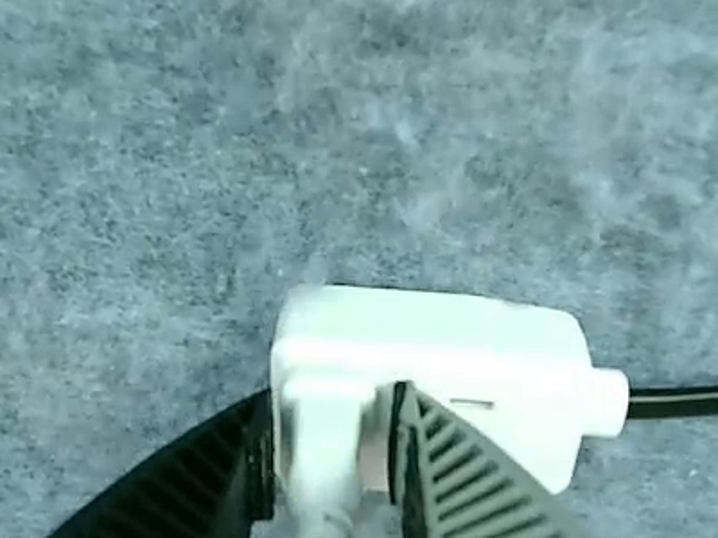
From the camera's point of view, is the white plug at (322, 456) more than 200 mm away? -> No
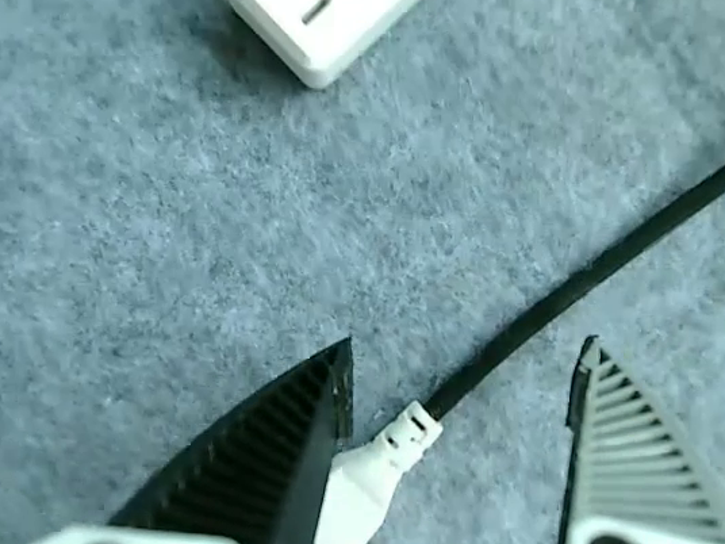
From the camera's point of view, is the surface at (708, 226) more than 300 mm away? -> No
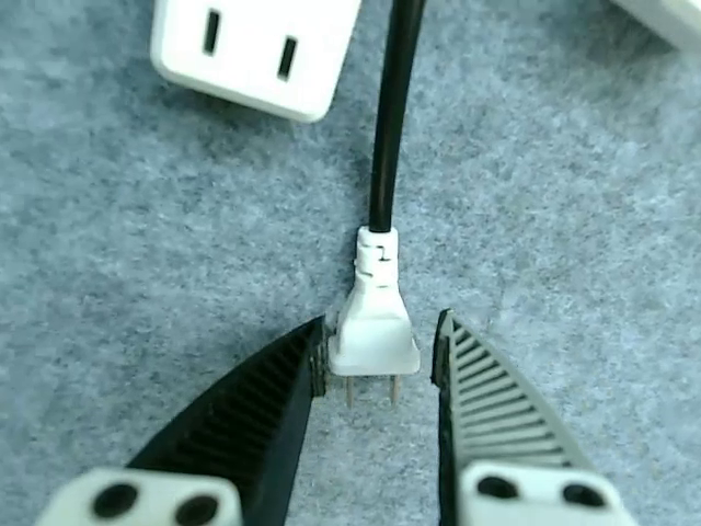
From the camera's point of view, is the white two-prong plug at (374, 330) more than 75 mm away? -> Yes
